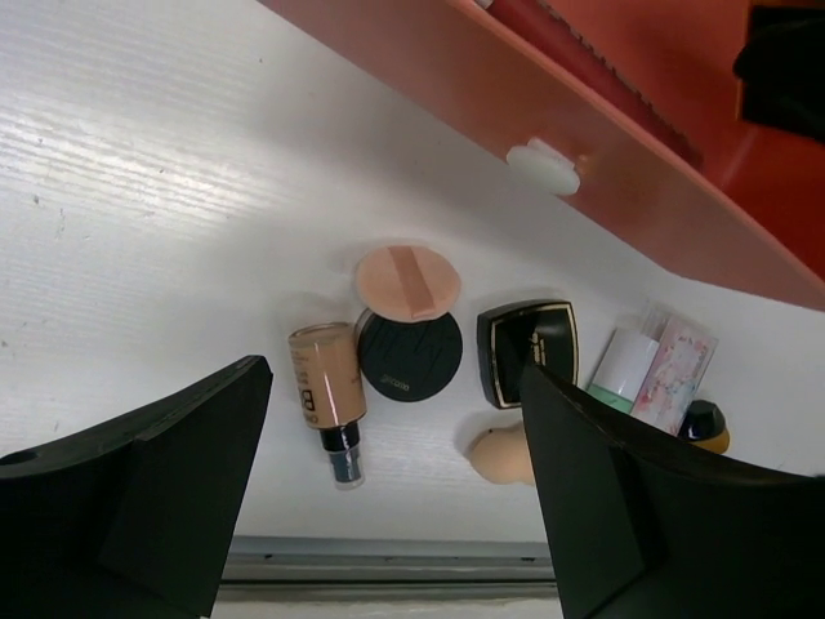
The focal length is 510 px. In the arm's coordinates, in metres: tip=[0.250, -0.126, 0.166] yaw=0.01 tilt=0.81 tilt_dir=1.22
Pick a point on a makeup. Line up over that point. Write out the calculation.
Makeup: pixel (325, 360)
Where the gripper would land: (310, 307)
Gap right in the picture ≈ 0.003 m
Gap up in the picture ≈ -0.025 m
Picture right, in the arm's axes = (cos(yaw), sin(yaw)) = (cos(0.01), sin(0.01)) = (1.000, 0.010)
Picture up, in the arm's axes = (-sin(yaw), cos(yaw)) = (-0.010, 1.000)
Move = gap right × picture right + gap up × picture up = 0.003 × (1.000, 0.010) + (-0.025) × (-0.010, 1.000) = (0.003, -0.025) m
New position = tip + move = (0.250, -0.126) + (0.003, -0.025) = (0.253, -0.151) m
Distance to move = √(0.003² + (-0.025)²) = 0.025 m
Lined up to begin with (within 0.02 m)? 0.025 ≥ 0.02, so no
